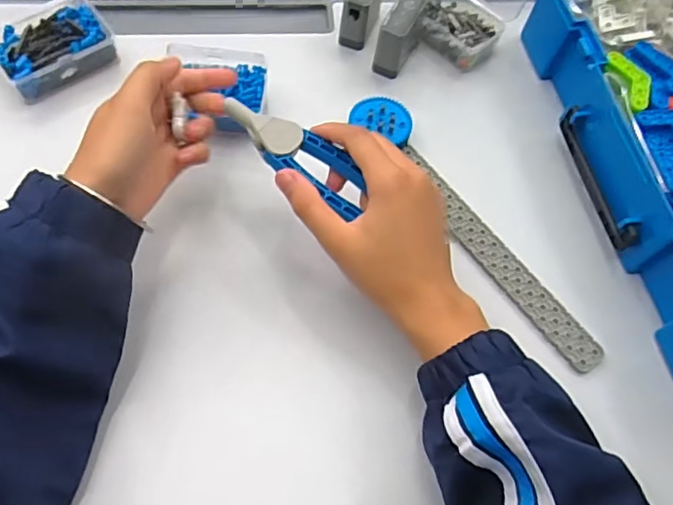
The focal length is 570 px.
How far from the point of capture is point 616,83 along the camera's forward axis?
439 mm

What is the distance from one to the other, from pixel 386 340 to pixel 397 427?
0.056m

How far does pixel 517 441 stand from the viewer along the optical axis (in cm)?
28.7

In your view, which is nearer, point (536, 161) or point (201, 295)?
point (201, 295)

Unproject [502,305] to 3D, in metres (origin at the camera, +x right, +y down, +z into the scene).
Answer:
(0.120, 0.038, 0.424)

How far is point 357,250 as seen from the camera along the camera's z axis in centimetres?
35.1

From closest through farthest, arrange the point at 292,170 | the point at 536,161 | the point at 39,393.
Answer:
1. the point at 39,393
2. the point at 292,170
3. the point at 536,161

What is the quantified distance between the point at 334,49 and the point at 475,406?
0.353 metres

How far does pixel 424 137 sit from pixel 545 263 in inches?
5.59

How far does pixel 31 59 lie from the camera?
1.479 feet

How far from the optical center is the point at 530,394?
0.308 metres

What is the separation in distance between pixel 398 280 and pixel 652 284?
20.8cm

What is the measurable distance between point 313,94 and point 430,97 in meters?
0.102

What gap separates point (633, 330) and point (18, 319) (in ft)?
1.333

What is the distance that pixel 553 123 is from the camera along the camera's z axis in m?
0.489

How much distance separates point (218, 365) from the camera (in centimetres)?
38.4

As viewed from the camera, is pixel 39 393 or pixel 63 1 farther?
pixel 63 1

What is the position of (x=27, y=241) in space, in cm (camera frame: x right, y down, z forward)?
(-16.9, -0.6, 30.3)

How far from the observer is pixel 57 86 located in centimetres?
47.0

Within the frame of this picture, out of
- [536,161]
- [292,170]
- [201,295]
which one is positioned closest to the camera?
[292,170]

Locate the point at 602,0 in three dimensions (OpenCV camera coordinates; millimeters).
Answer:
(222, -211, 485)

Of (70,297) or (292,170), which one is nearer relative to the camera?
(70,297)

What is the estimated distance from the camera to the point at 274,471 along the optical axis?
1.186 ft
